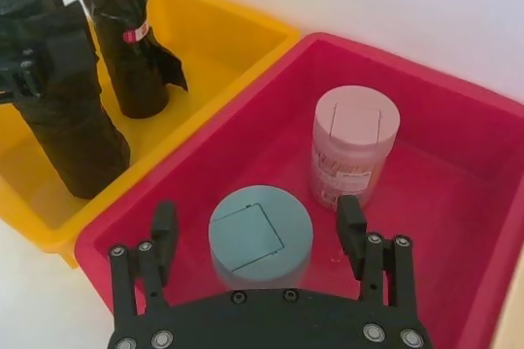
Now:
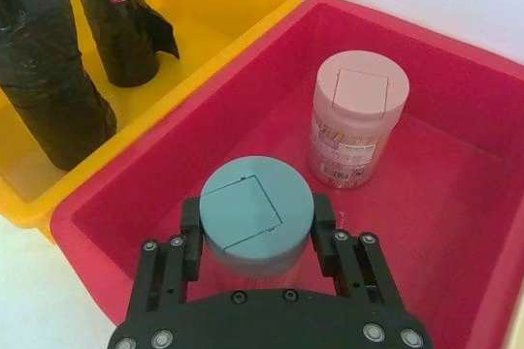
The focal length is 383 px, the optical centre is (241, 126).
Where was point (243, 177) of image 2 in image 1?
[248, 205]
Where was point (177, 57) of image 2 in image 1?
[185, 90]
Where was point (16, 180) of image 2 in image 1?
[36, 208]
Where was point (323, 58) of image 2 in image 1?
[322, 92]
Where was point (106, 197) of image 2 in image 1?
[123, 224]
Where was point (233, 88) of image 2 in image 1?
[238, 121]
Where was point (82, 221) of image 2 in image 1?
[103, 247]
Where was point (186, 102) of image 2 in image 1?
[196, 135]
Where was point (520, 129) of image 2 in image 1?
[507, 156]
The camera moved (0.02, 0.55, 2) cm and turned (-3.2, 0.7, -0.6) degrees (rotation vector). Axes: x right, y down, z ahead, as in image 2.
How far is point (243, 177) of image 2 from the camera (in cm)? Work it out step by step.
In image 1: (248, 205)
Lens distortion: small
Corrected for the turn = (248, 205) rotated by (3.2, -0.7, 0.6) degrees = (243, 183)
Parallax in y = 183 - 177 = 6 px, too small to triangulate
Depth by eye: about 16.3 cm
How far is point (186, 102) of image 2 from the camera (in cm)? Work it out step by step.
In image 1: (196, 135)
Lens distortion: small
Corrected for the turn = (196, 135) rotated by (3.2, -0.7, 0.6) degrees = (191, 113)
Parallax in y = 113 - 102 = 11 px
Pixels from centre = 113 - 126 = -13 px
Depth = (focal length * move down - pixels from centre * move ahead) / parallax = (383 * 0.55 - (-13) * 2) / 11 = (210.65 - (-26)) / 11 = 236.65 / 11 = 21.5 cm
